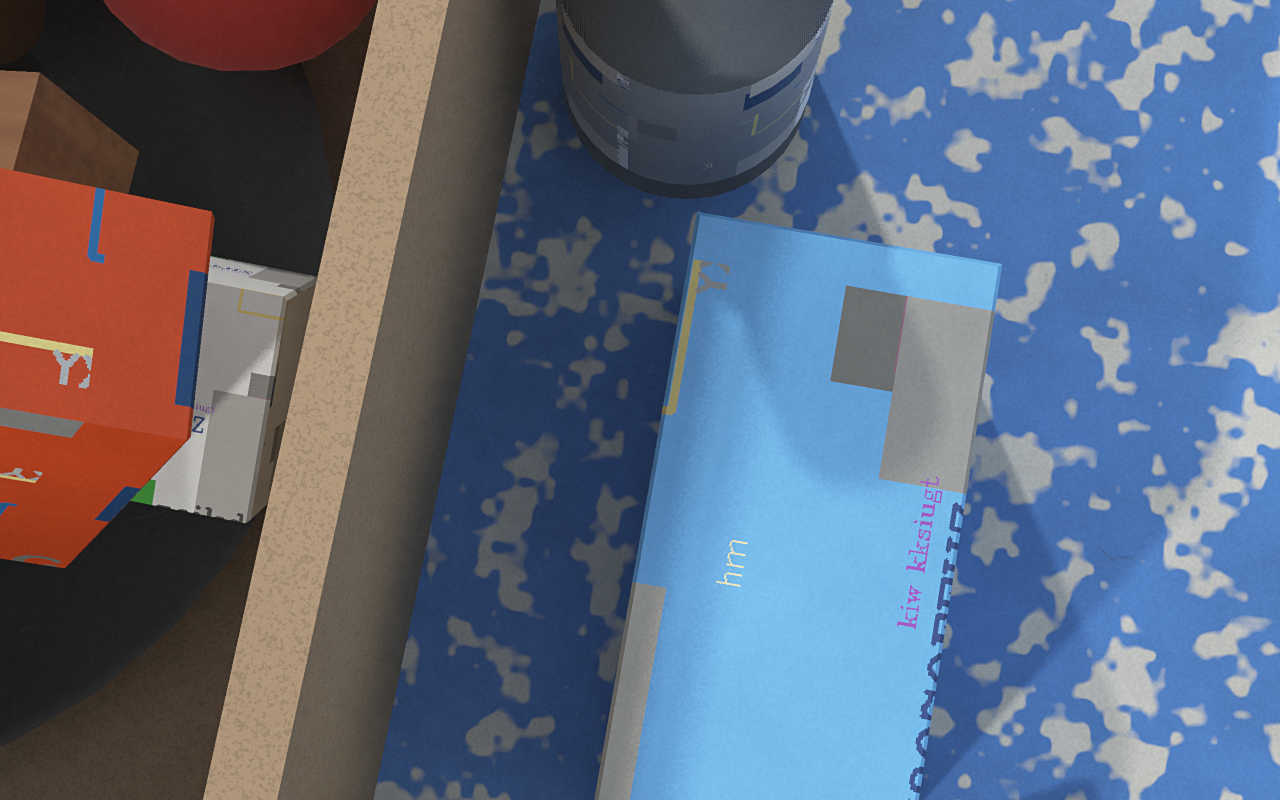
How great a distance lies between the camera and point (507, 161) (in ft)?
2.058

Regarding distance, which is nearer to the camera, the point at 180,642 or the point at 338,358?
the point at 338,358

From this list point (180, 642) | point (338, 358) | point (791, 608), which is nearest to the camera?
point (338, 358)

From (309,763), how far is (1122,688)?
8.55 inches

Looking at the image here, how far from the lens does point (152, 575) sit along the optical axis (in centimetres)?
58.9

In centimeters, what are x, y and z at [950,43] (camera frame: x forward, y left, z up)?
(63.2, -7.3, 8.4)

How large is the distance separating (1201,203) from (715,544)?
0.166 meters

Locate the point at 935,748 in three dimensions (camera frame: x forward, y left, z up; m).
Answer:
(0.607, -0.067, -0.079)

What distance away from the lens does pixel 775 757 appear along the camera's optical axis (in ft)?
1.730

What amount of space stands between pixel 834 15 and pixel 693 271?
117 mm

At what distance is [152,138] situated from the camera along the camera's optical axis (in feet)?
2.021

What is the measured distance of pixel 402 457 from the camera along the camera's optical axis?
525mm

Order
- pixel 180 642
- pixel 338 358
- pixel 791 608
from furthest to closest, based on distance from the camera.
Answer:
1. pixel 180 642
2. pixel 791 608
3. pixel 338 358

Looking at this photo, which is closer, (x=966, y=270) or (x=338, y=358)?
(x=338, y=358)

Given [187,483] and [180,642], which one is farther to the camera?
[180,642]

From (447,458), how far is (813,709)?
0.416 feet

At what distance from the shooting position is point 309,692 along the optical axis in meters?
0.451

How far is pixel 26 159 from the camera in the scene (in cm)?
49.1

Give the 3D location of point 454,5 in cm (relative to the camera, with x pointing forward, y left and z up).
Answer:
(46.6, 3.2, 6.8)

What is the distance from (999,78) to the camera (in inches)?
24.85

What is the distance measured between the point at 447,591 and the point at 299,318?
3.24 inches

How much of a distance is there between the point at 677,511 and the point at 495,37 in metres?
0.103

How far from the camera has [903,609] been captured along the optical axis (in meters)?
0.532
